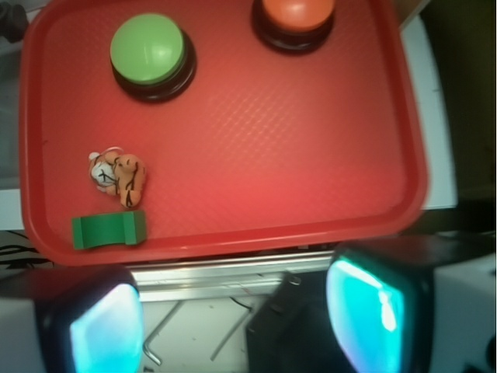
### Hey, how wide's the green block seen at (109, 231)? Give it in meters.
Looks like 0.030 m.

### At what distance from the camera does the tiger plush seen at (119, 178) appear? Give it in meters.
Its depth is about 0.231 m.

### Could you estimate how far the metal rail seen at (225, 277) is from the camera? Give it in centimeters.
Maybe 25.0 cm.

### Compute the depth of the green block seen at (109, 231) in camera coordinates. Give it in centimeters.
It's 23.6 cm away.

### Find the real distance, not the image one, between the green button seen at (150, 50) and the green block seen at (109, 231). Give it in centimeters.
Estimated: 17.6 cm.

